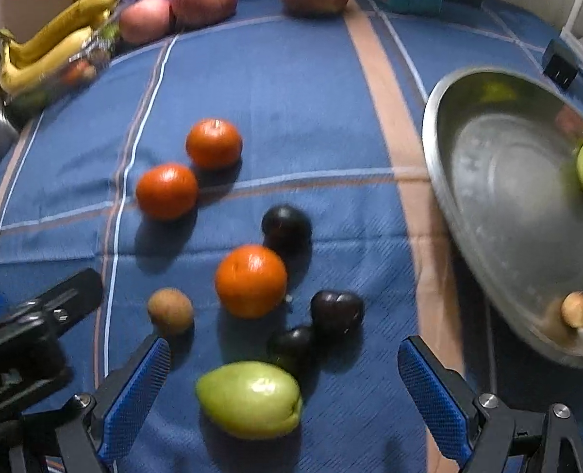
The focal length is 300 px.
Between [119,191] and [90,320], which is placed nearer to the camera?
[90,320]

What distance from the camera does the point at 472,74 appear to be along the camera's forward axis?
0.575 feet

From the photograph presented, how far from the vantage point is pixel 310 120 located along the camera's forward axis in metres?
0.204

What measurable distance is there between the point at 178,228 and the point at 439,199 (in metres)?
0.157

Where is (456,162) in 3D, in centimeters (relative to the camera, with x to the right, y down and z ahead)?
(11.5, -5.4, 18.2)

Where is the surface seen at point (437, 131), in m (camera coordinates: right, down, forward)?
(0.089, -0.066, 0.159)

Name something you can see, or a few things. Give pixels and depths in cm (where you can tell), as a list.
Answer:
- green mango [249, 400]: 11.3 cm
- small brown fruit [578, 309]
- brown kiwi [170, 311]: 14.5 cm
- clear box [74, 73]
- black charger [560, 64]
- steel bowl [502, 224]: 16.4 cm

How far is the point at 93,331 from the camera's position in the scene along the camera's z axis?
0.538ft

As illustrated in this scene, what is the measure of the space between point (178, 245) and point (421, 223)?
0.496 feet

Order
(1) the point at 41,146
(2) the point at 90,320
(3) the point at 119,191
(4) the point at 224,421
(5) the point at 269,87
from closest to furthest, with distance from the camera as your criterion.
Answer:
(4) the point at 224,421, (2) the point at 90,320, (3) the point at 119,191, (5) the point at 269,87, (1) the point at 41,146

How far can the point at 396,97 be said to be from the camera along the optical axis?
0.207 metres

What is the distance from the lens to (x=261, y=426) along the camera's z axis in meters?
0.109

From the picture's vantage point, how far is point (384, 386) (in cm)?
13.8

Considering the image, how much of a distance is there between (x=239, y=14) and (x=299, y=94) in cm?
19.1

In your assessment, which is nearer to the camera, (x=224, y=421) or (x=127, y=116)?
(x=224, y=421)

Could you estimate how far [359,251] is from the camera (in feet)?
0.547

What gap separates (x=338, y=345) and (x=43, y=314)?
0.136 metres

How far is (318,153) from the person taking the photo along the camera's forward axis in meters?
0.193
